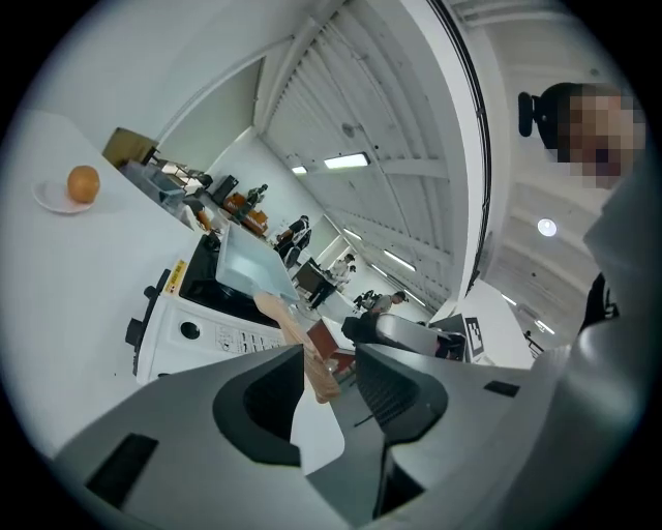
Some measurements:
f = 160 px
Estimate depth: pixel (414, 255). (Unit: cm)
391.1

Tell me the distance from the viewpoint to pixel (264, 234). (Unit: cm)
596.6

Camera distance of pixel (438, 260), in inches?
121.0

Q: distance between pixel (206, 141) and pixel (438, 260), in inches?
221.0

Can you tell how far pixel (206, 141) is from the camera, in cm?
219.2

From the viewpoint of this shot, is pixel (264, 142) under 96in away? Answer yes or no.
No.

